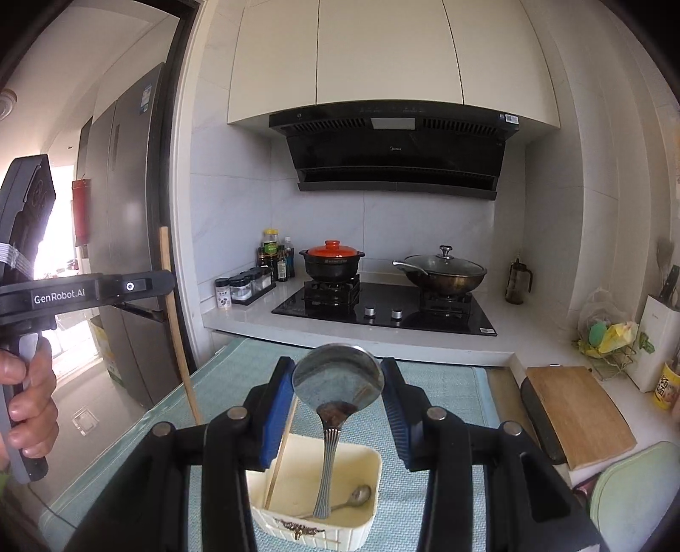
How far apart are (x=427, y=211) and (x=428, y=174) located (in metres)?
0.194

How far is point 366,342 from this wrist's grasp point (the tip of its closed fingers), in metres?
0.606

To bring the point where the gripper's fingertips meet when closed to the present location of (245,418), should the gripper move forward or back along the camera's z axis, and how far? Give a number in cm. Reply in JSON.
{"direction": "back", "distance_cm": 5.8}

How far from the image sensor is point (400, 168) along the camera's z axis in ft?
3.145

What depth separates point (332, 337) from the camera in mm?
746

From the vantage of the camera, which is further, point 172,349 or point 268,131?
point 268,131

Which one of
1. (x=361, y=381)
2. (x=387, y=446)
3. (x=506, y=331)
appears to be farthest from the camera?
(x=506, y=331)

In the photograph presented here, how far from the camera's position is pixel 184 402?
20.47 inches

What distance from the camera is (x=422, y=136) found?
0.831 metres

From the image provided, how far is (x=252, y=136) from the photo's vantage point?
1.011m

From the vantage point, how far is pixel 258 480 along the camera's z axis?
0.286m

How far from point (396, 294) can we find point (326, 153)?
660mm

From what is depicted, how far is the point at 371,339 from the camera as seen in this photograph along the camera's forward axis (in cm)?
72.7

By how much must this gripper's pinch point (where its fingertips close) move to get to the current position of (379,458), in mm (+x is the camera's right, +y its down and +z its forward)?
(55, 175, 155)

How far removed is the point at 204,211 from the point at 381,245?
79.2 cm

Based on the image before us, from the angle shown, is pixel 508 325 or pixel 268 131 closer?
pixel 508 325

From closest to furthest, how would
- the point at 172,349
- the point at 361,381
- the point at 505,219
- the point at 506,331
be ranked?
the point at 361,381
the point at 506,331
the point at 172,349
the point at 505,219

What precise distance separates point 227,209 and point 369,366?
3.348 ft

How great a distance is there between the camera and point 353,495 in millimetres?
317

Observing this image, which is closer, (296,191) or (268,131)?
(268,131)

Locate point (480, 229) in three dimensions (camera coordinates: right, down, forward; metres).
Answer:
(0.672, -0.300, 1.053)

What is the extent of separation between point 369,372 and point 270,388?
0.151 feet

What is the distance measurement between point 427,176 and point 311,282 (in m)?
0.655

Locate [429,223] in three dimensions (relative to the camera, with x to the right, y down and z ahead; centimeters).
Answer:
(43.1, -32.4, 111.6)

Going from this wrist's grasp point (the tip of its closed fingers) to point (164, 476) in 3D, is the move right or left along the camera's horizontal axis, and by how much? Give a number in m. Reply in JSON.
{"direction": "left", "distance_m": 0.048}

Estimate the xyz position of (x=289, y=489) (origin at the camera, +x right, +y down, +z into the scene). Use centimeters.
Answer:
(-7.6, 32.0, 33.4)

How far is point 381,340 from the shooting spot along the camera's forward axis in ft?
2.366
